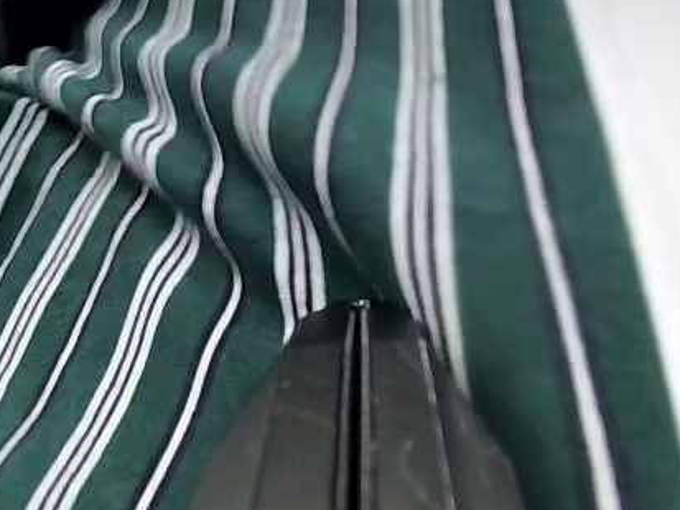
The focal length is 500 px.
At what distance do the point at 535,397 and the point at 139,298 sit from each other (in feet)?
0.297

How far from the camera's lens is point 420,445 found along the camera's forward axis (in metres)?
0.060

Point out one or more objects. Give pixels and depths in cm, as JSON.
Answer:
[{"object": "striped fabric", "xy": [135, 264], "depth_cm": 12.7}]

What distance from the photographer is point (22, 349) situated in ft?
0.417

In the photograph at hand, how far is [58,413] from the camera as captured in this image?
11.2 centimetres

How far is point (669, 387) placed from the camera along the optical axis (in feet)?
0.270

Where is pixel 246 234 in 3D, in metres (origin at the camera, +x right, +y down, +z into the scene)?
(-0.022, -0.005, 0.117)

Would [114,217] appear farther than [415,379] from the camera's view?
Yes

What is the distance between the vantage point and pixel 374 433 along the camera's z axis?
6.1 cm

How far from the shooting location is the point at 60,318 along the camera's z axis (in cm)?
12.7

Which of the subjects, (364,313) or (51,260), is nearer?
(364,313)

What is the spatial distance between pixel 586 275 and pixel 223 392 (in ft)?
0.240

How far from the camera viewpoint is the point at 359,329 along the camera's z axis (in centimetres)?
7.8

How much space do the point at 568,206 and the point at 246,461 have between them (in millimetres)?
78

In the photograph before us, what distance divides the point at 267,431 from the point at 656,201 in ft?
0.301

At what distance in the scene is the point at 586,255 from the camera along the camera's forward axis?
9.3cm

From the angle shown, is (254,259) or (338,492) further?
(254,259)

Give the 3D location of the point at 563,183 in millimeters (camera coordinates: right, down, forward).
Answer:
(45, -15, 101)
